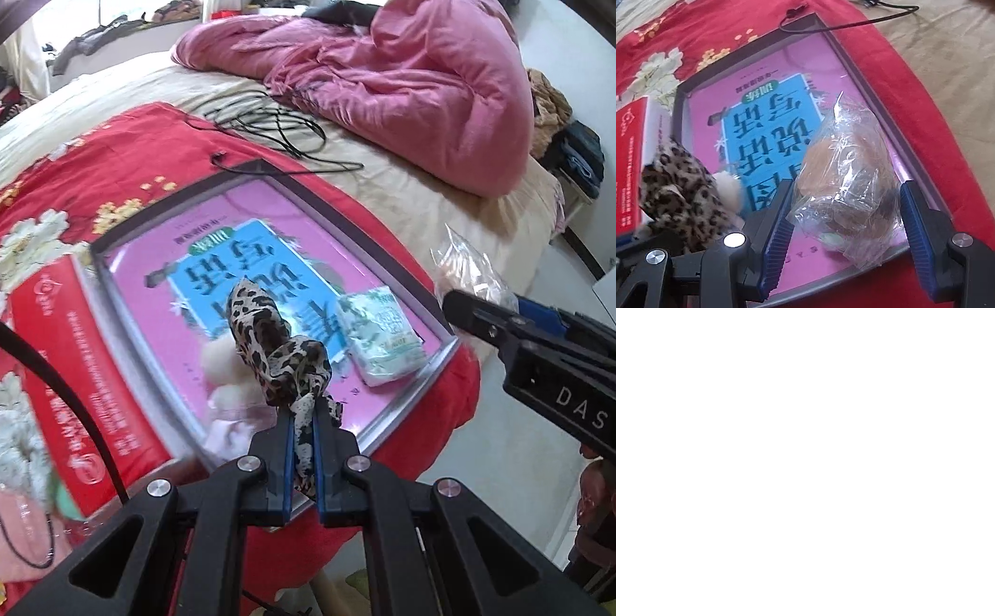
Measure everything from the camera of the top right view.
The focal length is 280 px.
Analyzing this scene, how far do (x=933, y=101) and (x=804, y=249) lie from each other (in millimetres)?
185

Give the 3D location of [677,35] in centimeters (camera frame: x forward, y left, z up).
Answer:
(52.6, 29.3, 24.3)

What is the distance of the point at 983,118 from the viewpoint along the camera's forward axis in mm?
224

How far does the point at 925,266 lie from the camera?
77mm

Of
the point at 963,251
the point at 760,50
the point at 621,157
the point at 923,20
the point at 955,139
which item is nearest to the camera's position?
the point at 963,251

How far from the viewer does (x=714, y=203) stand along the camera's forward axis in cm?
19.0

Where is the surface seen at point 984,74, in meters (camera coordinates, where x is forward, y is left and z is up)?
(0.243, -0.189, 0.081)

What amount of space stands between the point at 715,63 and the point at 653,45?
0.33 m

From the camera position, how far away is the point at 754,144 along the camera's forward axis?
11.74 inches

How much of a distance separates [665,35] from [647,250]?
574mm

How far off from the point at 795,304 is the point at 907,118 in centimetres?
19.0

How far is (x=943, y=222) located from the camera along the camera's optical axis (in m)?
0.09

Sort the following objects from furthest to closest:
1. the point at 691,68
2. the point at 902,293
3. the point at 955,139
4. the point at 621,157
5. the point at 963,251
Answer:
the point at 691,68 > the point at 621,157 > the point at 955,139 > the point at 902,293 > the point at 963,251

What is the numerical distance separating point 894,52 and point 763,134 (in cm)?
16.8

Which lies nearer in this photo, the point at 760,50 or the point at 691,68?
the point at 760,50

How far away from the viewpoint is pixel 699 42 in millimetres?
469

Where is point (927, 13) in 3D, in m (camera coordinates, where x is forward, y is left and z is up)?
(0.313, -0.161, 0.189)

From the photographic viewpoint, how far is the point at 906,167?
0.22 m

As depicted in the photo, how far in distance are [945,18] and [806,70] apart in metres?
0.20

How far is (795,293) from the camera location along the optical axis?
202mm

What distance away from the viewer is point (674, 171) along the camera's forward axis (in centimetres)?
17.2

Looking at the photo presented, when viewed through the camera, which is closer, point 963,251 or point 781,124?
point 963,251

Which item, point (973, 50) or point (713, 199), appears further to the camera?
point (973, 50)
